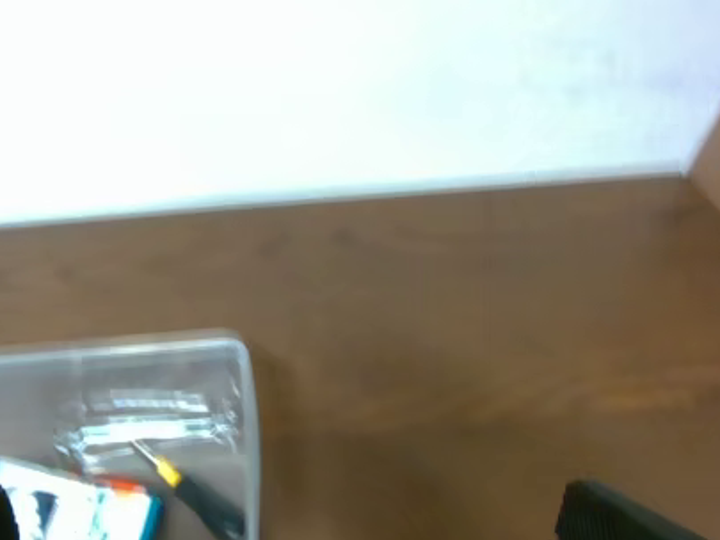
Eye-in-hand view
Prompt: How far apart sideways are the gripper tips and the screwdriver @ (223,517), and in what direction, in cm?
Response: Left: 4.3 centimeters.

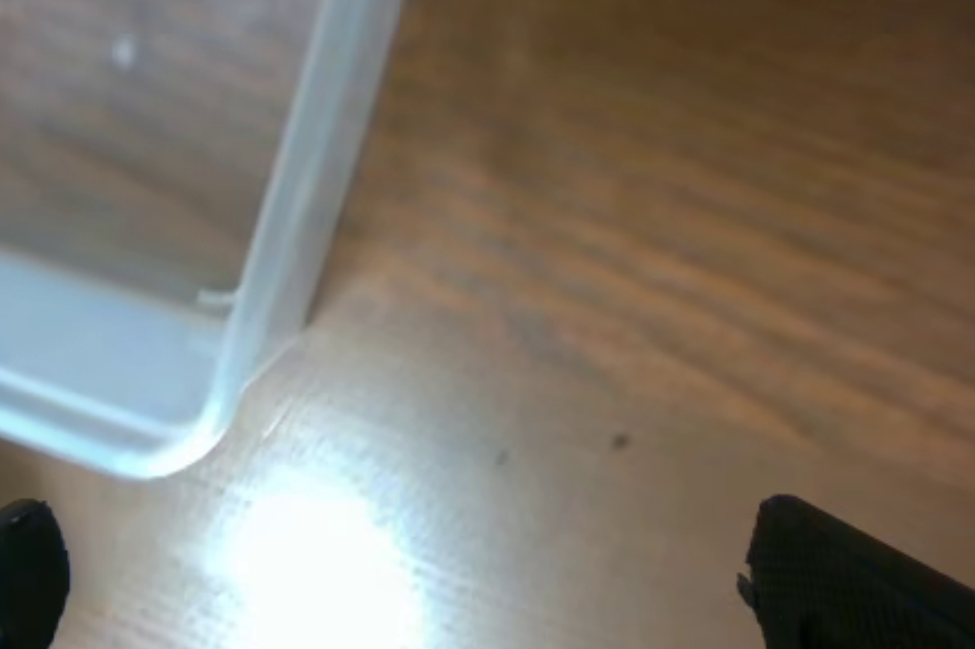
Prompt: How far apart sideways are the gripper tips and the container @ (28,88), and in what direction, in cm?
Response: Left: 12.8 centimeters.

